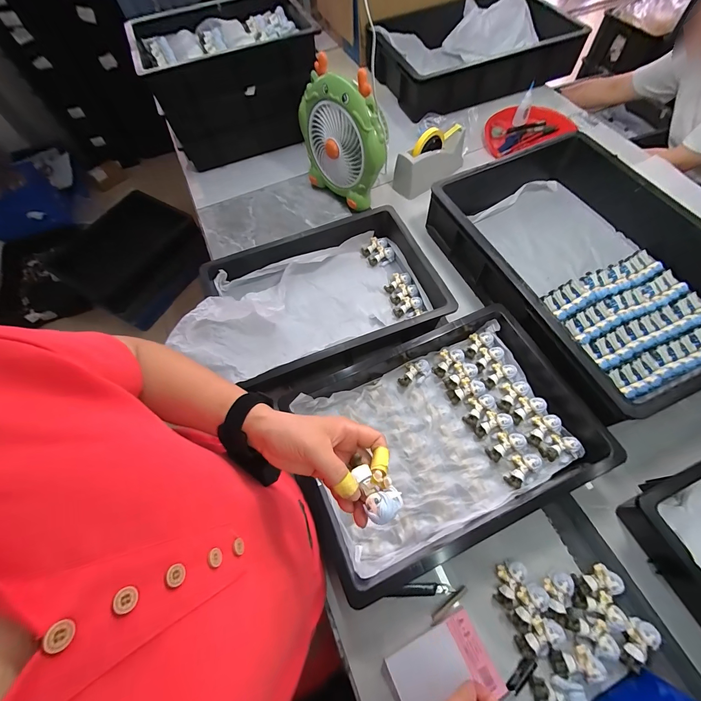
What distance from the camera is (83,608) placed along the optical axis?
153 mm

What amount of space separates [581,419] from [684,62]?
103.3 cm

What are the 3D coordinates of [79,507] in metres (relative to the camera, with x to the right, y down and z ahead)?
(-0.147, 0.085, 0.172)

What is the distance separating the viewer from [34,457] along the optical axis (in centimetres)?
17.1

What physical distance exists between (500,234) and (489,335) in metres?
0.333

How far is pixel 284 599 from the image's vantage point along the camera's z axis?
0.268 meters

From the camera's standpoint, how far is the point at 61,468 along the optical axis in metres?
0.176

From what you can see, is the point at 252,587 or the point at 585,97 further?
the point at 585,97

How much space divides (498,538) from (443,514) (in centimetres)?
10.1

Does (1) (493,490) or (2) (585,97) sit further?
(2) (585,97)

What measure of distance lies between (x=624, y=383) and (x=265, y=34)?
1.674 meters

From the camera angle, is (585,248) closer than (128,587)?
No

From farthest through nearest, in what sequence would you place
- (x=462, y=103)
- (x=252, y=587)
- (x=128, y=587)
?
(x=462, y=103)
(x=252, y=587)
(x=128, y=587)

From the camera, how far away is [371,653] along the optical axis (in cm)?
44.5

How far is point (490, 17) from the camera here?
3.521 ft

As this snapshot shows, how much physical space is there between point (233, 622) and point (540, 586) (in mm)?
460

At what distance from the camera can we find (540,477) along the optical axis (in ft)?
1.641

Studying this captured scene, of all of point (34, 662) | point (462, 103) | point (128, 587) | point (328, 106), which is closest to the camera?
point (34, 662)

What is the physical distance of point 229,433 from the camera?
0.312 meters

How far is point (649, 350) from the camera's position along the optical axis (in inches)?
23.22

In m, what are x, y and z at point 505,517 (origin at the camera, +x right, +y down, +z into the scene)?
(0.209, 0.227, 0.430)

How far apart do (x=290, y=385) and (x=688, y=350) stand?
28.54 inches

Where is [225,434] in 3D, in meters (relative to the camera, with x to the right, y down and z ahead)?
(-0.123, 0.083, 0.313)
